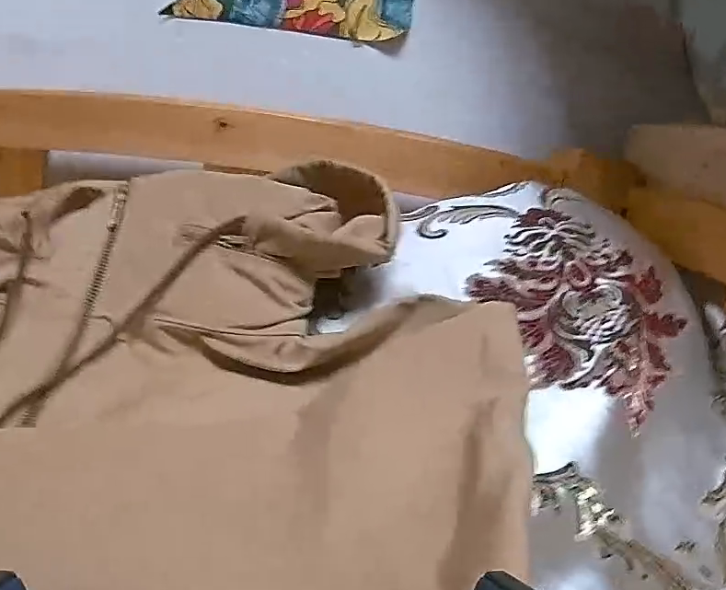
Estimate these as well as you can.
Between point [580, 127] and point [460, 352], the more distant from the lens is point [580, 127].
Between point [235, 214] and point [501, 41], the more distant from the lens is point [501, 41].
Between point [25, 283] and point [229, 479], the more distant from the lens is point [25, 283].
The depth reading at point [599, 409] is 32.8 centimetres.
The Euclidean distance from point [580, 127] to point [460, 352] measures 41.9 centimetres.
